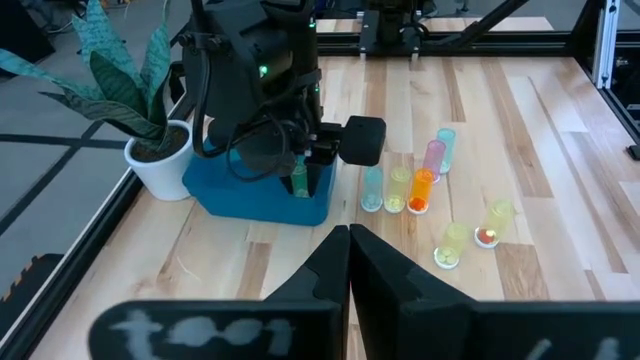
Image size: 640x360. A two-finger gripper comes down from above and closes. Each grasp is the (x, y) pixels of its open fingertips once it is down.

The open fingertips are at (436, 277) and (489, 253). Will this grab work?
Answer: No

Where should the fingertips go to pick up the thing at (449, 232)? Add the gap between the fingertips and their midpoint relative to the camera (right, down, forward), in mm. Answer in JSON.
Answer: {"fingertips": [[423, 229], [482, 263]], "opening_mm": 69, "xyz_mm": [142, 69, 354]}

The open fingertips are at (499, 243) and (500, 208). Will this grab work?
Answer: Yes

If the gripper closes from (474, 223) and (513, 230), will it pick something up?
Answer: Yes

